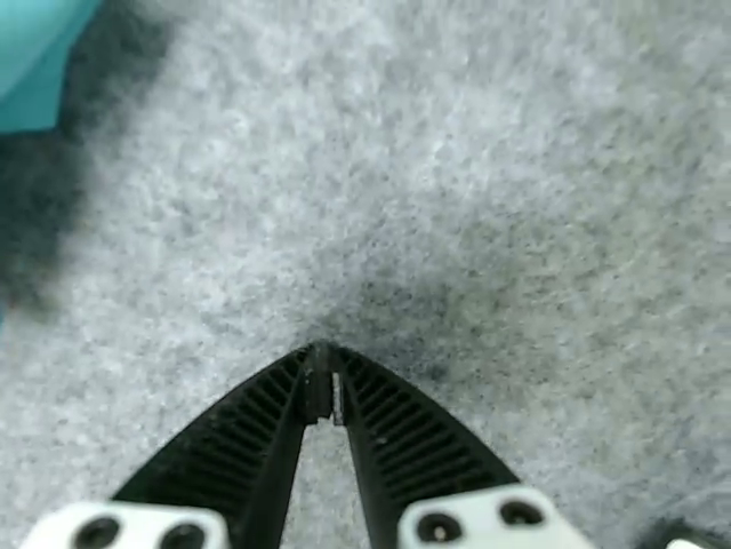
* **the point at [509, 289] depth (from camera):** 11.2 centimetres
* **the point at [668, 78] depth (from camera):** 9.5 centimetres
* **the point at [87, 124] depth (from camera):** 9.7 centimetres
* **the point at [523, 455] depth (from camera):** 13.1 centimetres
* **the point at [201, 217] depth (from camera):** 10.4 centimetres
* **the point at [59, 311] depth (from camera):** 11.3 centimetres
